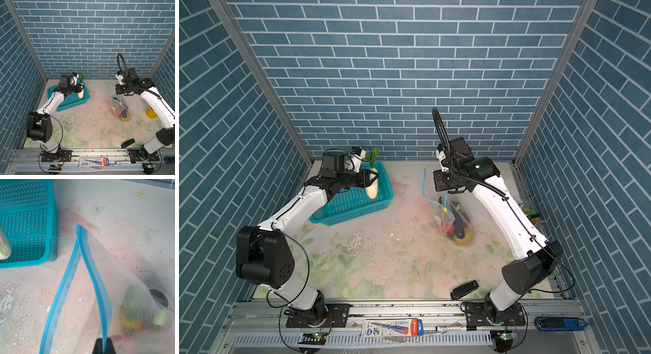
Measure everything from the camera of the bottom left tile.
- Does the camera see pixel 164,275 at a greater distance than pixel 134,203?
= no
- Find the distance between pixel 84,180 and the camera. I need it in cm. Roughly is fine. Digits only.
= 48
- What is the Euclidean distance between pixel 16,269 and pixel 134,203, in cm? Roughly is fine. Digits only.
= 45
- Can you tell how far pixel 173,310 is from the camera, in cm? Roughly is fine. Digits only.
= 33
